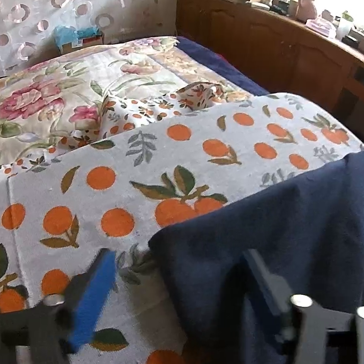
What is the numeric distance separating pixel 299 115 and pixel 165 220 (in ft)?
0.690

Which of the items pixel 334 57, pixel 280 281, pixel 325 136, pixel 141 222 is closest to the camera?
pixel 280 281

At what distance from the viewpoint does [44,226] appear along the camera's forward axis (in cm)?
12.9

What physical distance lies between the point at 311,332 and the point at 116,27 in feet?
6.401

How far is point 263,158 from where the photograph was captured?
0.189 metres

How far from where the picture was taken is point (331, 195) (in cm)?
13.9

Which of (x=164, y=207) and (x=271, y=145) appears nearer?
(x=164, y=207)

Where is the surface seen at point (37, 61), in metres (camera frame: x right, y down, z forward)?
(-1.012, -0.876, 1.315)

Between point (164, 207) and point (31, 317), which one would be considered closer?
point (31, 317)

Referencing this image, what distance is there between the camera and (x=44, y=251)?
119 millimetres

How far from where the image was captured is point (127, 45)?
1.018 metres

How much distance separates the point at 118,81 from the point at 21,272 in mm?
778

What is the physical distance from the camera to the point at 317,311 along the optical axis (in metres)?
0.064

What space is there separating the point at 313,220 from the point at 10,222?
19.2 centimetres

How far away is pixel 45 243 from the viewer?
0.401 ft

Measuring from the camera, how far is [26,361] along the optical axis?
74 millimetres

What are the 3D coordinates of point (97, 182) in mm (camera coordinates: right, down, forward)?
(-57, 0, 155)
